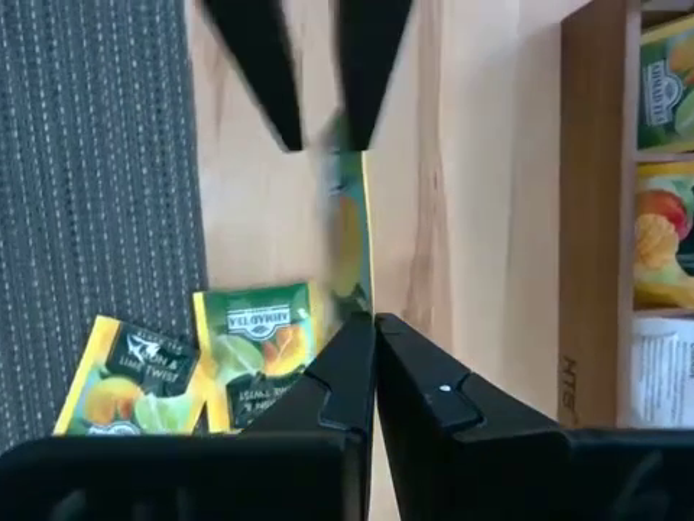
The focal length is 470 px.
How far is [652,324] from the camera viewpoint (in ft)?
0.793

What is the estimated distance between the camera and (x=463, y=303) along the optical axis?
0.895ft

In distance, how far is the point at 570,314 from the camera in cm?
27.5

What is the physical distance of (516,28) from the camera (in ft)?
0.859

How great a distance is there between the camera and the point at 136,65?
0.229 meters

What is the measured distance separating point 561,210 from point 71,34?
0.276 m

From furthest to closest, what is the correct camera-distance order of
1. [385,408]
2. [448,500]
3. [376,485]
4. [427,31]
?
1. [376,485]
2. [427,31]
3. [385,408]
4. [448,500]

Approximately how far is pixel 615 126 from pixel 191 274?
0.228m

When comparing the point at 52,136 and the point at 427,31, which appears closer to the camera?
the point at 52,136

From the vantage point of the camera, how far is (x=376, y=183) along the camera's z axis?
0.843 feet

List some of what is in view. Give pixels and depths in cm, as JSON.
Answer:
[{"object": "wooden tray", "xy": [593, 217], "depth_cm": 25.4}]

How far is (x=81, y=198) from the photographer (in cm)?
23.1

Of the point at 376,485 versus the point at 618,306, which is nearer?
the point at 618,306

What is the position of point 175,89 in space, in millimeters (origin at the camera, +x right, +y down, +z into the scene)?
(-86, -86, 233)

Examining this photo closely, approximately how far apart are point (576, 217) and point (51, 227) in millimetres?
278

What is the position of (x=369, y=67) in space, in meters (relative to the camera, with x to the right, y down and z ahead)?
(0.004, -0.031, 0.075)

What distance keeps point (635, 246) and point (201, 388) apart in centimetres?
23.7

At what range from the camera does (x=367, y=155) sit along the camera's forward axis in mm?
254
